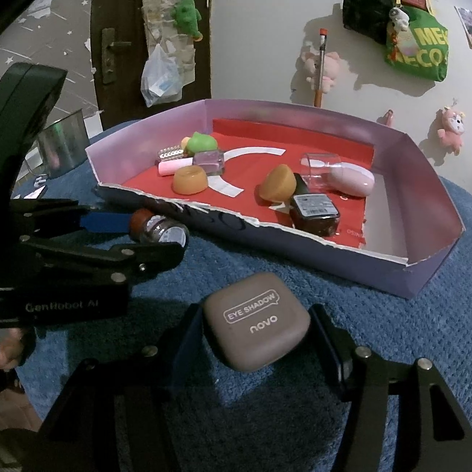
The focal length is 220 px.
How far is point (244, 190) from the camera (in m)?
0.216
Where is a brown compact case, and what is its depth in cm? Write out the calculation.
Pixel: (255, 318)
Endpoints: (215, 340), (298, 300)
Apparent size = √((298 − 215)² + (340 − 300)²) = 92 px
True size ≈ 4.7 cm
Distance = focal length × true size / apparent size = 220 × 4.7 / 92 = 11.2 cm
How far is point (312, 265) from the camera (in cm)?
14.4
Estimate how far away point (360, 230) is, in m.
0.173
